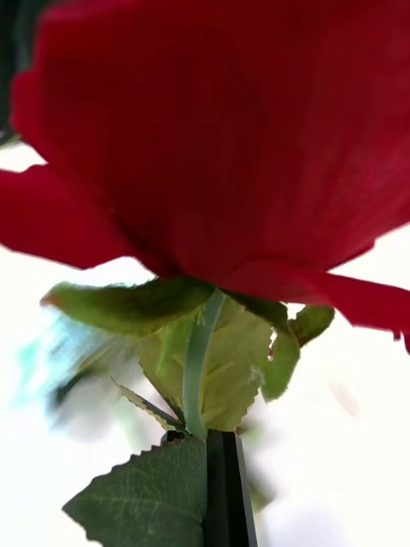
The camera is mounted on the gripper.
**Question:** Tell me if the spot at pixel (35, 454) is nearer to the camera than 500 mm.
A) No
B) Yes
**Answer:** B

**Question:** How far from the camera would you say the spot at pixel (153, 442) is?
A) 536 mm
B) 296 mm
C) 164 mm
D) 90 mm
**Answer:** B

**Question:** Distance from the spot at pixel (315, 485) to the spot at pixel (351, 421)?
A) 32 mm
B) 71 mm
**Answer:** B

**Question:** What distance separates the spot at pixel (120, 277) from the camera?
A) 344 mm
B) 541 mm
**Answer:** A

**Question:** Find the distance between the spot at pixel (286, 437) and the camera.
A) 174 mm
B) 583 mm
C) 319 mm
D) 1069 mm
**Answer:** C

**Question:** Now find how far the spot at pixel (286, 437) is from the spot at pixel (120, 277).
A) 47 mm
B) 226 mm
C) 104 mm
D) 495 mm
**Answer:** B

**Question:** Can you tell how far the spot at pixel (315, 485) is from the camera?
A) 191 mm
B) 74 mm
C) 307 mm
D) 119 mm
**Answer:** C

